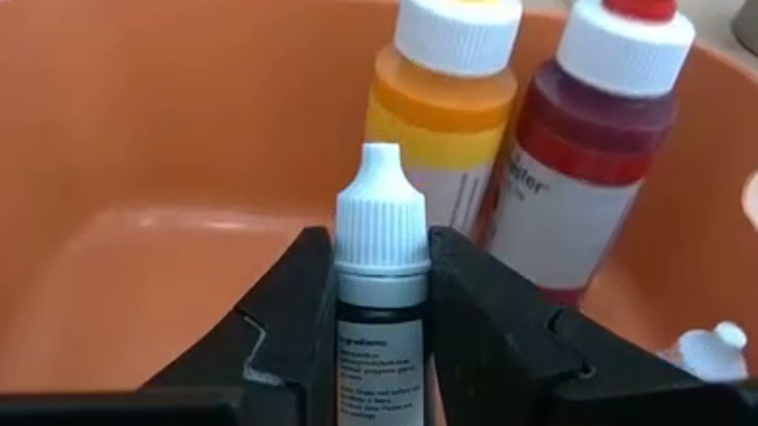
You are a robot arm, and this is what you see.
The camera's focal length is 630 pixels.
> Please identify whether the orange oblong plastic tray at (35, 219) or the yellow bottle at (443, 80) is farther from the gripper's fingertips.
the orange oblong plastic tray
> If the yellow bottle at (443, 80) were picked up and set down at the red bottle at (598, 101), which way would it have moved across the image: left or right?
right
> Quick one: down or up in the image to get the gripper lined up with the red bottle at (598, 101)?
up
